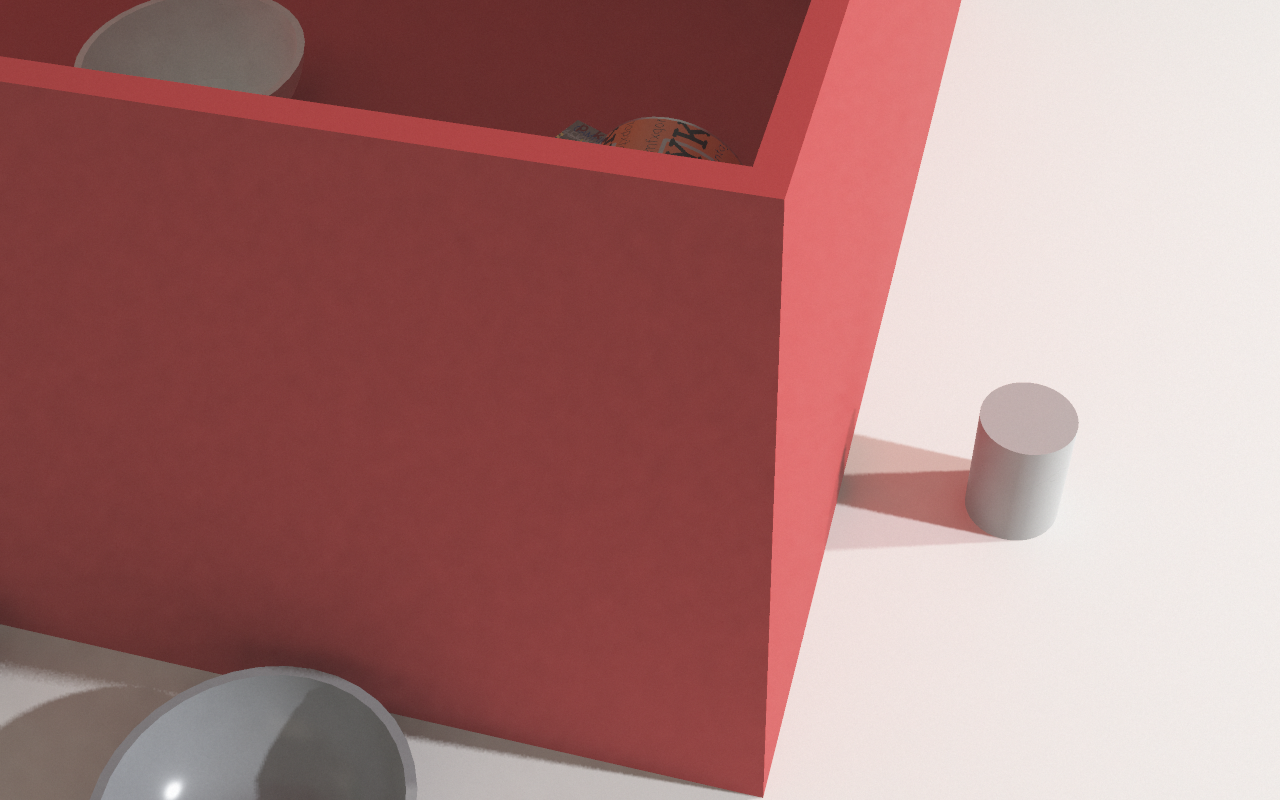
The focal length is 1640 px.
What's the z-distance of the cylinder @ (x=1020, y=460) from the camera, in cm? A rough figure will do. The depth of the cylinder @ (x=1020, y=460) is 49 centimeters.
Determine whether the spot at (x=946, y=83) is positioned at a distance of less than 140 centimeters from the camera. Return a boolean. true
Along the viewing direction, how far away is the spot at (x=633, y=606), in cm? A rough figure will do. The spot at (x=633, y=606) sits 41 centimeters from the camera.
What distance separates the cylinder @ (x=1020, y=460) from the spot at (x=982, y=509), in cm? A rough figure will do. As the crow flies, the cylinder @ (x=1020, y=460) to the spot at (x=982, y=509) is 3 centimeters.
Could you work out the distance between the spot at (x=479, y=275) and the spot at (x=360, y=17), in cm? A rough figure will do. In the real scene, the spot at (x=479, y=275) and the spot at (x=360, y=17) are separated by 42 centimeters, point to point.
